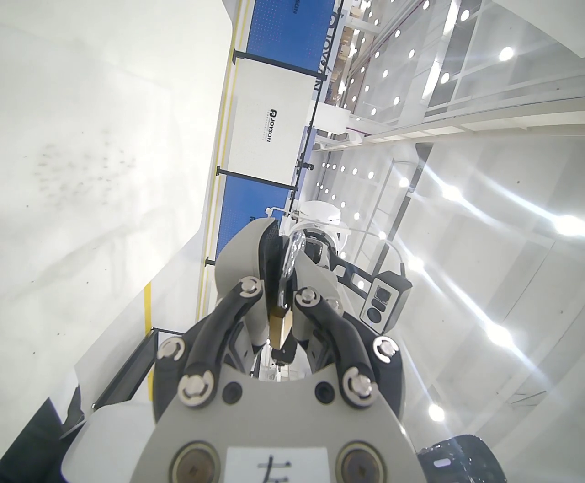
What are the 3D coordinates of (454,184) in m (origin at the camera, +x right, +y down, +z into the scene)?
(4.402, -1.521, 5.501)

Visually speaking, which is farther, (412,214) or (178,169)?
(412,214)

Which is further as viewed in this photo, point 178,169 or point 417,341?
point 417,341

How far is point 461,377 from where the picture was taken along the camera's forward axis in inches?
219.19

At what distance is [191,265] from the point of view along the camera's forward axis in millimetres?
3227

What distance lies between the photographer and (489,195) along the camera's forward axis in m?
4.902

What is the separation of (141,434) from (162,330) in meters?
2.498

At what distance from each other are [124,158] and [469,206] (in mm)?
6885

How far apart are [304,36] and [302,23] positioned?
0.493 ft

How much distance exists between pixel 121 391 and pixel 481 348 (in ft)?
25.255

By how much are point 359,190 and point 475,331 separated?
568.9 cm

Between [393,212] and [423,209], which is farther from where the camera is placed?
[393,212]

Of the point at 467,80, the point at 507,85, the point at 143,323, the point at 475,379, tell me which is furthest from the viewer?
the point at 475,379

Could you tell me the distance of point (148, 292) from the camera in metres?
2.069

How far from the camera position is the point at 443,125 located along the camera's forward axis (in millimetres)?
5180

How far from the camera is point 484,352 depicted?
5.354 m

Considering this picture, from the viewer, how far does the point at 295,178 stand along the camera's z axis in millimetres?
3369

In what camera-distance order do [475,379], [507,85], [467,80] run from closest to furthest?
1. [507,85]
2. [467,80]
3. [475,379]

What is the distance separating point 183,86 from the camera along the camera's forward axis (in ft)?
1.265

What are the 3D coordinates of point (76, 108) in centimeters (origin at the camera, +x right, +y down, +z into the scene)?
(-20.3, -13.1, 19.6)

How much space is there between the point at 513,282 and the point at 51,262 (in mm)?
7506

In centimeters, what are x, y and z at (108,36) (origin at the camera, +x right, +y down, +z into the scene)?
(-18.2, -21.3, 20.1)

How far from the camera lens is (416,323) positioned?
596.4 cm
